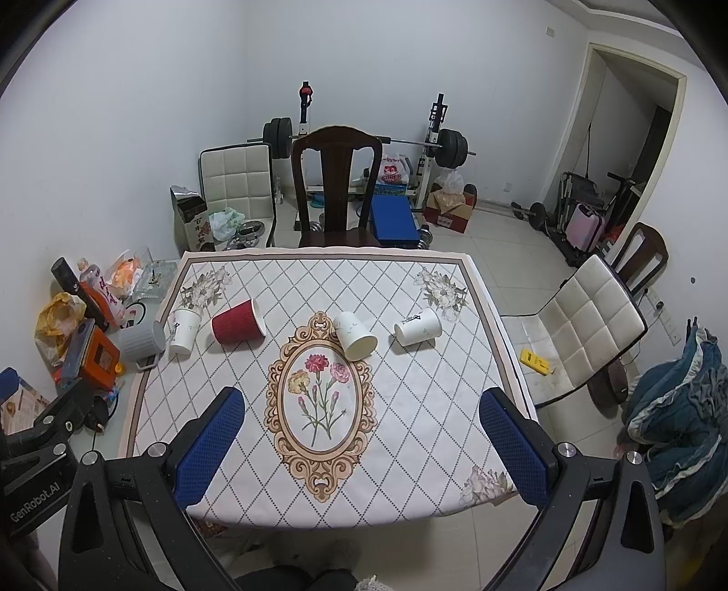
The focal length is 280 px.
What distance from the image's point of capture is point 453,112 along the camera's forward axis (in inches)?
72.71

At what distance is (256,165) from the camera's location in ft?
4.036

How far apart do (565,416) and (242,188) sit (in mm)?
2145

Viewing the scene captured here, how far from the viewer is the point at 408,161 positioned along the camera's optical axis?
2.208 m

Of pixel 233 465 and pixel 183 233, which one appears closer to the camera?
pixel 233 465

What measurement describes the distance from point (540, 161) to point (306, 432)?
123.88 inches

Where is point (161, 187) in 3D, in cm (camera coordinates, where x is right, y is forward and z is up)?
(-84.0, 87.3, 50.8)

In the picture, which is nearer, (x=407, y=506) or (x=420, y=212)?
(x=407, y=506)

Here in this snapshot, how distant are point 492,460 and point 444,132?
211.3 centimetres

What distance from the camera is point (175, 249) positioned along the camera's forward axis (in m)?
1.078

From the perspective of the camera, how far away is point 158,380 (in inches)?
19.44

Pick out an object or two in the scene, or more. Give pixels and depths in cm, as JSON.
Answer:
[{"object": "barbell rack", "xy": [435, 122], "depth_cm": 173.4}, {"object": "white padded chair", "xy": [587, 328], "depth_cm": 84.3}, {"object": "dark wooden chair", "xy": [337, 182], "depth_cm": 124.2}]

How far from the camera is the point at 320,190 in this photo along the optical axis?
2.267 meters

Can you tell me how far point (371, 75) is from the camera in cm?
158.0

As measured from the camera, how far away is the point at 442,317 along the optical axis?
68.3 cm

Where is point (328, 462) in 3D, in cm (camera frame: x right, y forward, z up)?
(-6.0, 44.5, -27.5)

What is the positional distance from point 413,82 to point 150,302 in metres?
2.258

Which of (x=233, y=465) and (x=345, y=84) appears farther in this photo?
(x=345, y=84)
